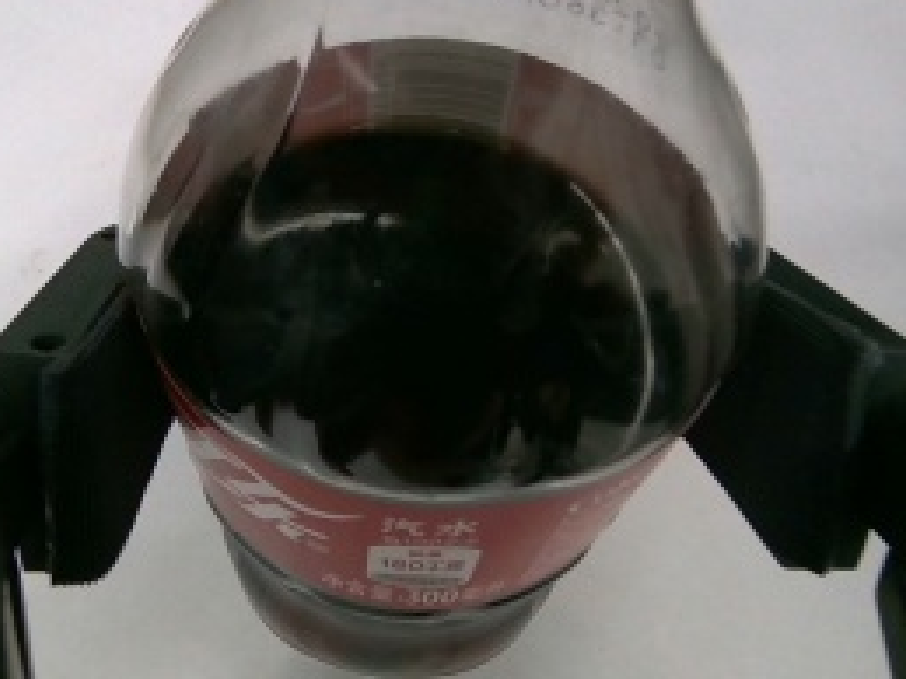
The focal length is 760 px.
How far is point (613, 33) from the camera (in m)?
0.06
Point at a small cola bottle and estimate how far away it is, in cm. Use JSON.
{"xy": [439, 243], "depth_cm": 6.6}
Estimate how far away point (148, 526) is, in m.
0.19
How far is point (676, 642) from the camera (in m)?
0.18
